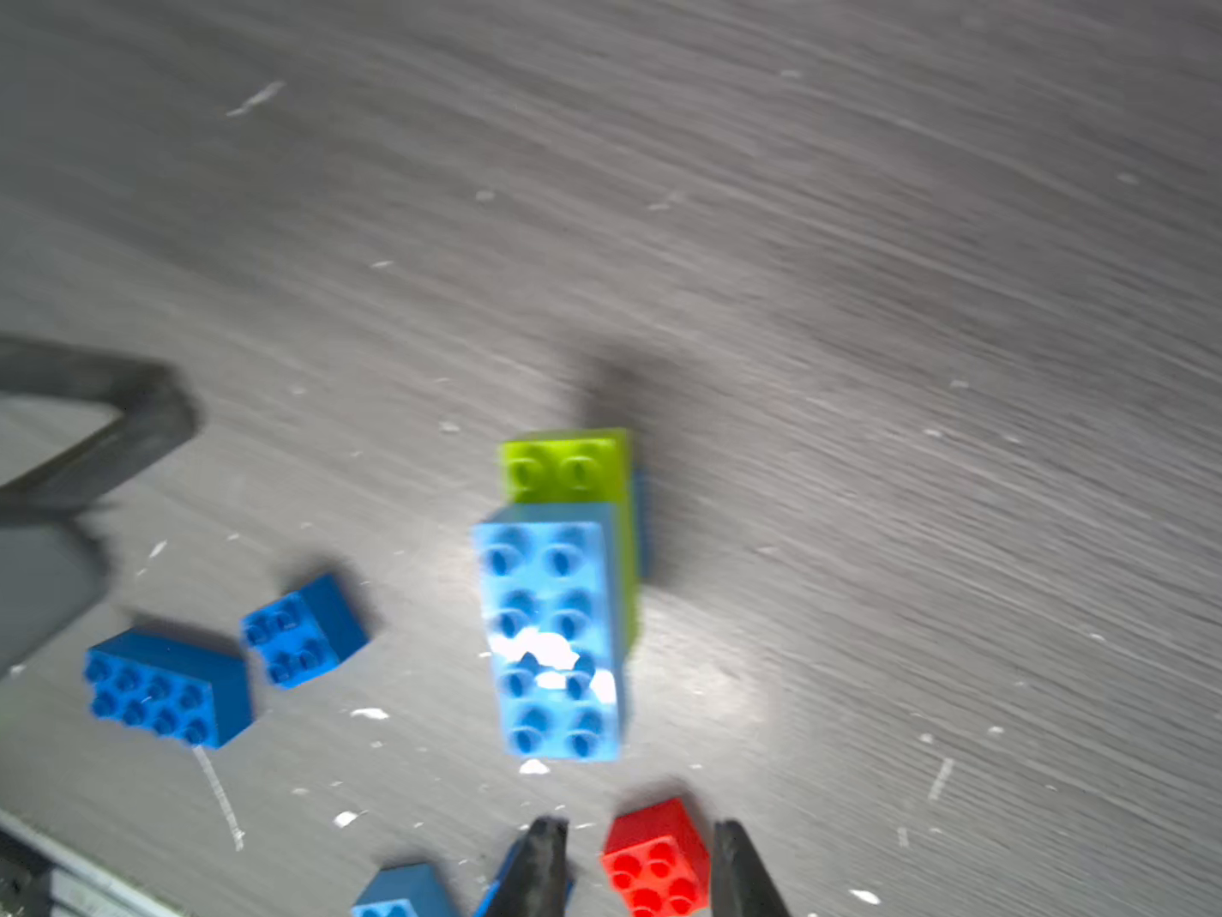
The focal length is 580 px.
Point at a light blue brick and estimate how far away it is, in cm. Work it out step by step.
Position in the image: (550, 581)
Edges: (544, 504), (560, 758)
Size in the image = √((560 − 544)² + (758 − 504)²) = 255 px
Actual size ≈ 6.6 cm
Depth = focal length × actual size ÷ size in the image = 580 × 6.6 ÷ 255 = 15.0 cm
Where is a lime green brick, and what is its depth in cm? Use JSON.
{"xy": [556, 466], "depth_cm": 15.0}
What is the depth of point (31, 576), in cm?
8.5
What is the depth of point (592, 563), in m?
0.139
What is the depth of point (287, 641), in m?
0.222
